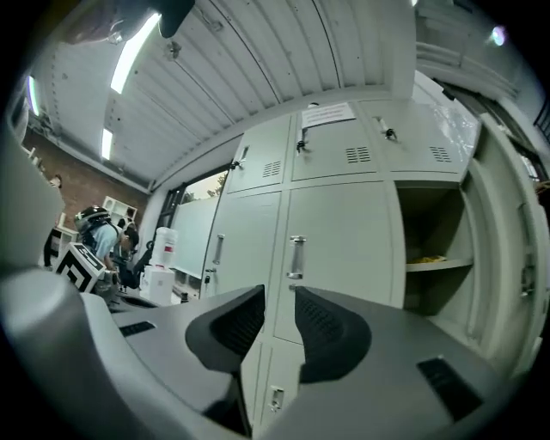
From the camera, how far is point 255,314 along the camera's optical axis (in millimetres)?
85

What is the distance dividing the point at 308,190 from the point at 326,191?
5.0 cm

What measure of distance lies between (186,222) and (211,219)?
85.5cm

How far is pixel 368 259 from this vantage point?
247mm

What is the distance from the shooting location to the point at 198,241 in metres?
1.873

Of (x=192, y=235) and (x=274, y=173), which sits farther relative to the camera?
(x=192, y=235)

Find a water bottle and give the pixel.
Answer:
(163, 250)

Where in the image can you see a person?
(95,237)

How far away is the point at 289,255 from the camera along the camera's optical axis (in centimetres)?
33.2

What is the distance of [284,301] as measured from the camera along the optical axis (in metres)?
0.298

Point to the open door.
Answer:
[509,250]

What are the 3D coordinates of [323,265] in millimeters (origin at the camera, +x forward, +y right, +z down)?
(288, 112, 101)

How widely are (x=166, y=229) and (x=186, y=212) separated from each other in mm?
1152

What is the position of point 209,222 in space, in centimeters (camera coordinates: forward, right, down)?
(189.0, -103.5, -0.1)

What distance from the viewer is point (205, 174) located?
7.957 feet

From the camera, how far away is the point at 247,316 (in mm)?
76

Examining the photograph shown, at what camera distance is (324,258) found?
29.2 cm

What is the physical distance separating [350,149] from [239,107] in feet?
6.170

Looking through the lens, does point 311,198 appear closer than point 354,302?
No

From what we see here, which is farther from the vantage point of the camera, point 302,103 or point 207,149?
point 207,149
